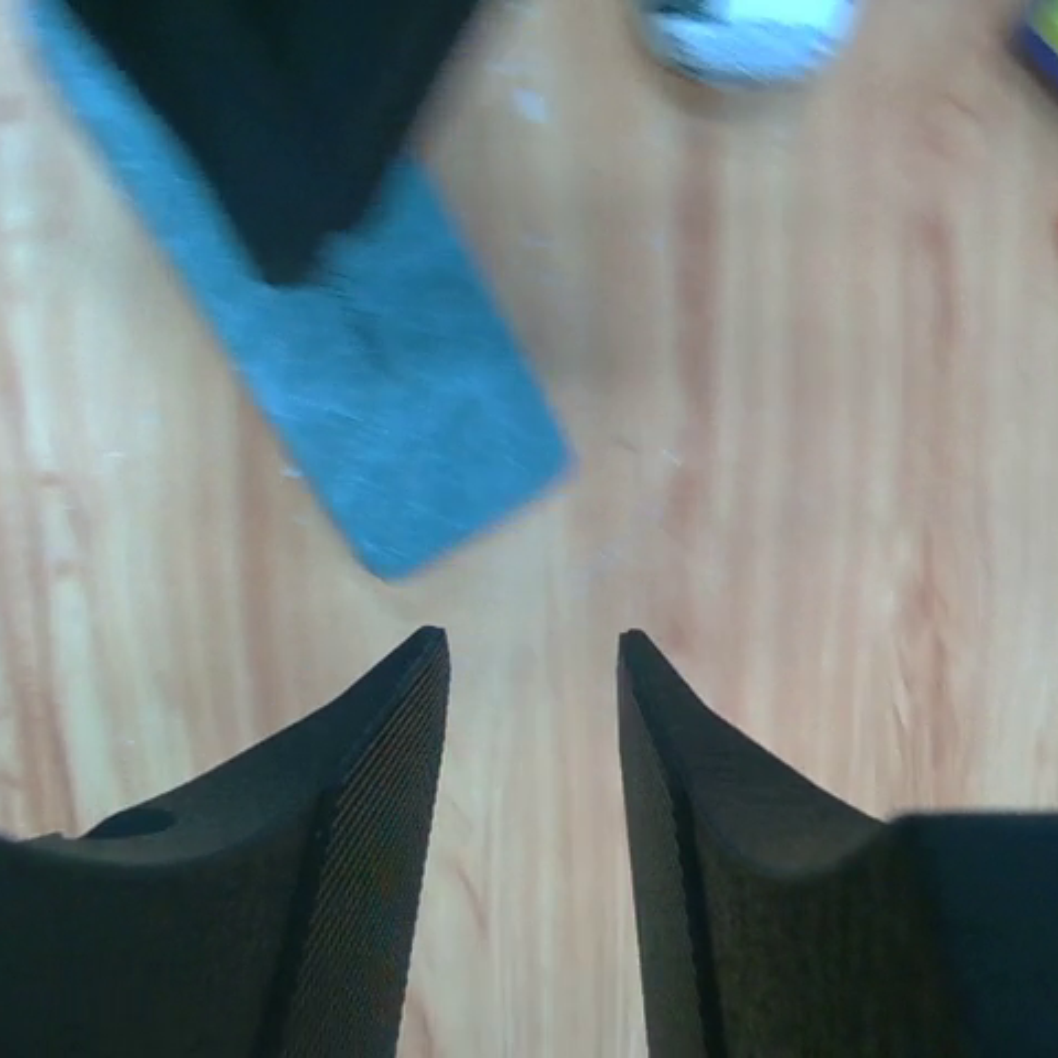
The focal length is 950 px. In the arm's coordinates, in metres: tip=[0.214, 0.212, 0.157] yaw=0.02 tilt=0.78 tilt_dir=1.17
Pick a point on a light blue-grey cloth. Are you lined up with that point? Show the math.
Light blue-grey cloth: at (378, 358)
Spot straight below the gripper: (387, 530)
Gap right in the picture ≈ -0.001 m
Gap up in the picture ≈ 0.045 m
Picture right, in the arm's axes = (cos(yaw), sin(yaw)) = (cos(0.02), sin(0.02)) = (1.000, 0.020)
Picture up, in the arm's axes = (-sin(yaw), cos(yaw)) = (-0.020, 1.000)
Move = gap right * picture right + gap up * picture up = -0.001 * (1.000, 0.020) + 0.045 * (-0.020, 1.000) = (-0.002, 0.045) m
New position = tip + move = (0.214, 0.212) + (-0.002, 0.045) = (0.212, 0.257) m
Length of the move = sqrt((-0.002)^2 + 0.045^2) = 0.045 m
Lined up (within 0.02 m)? 0.045 >= 0.02, so no
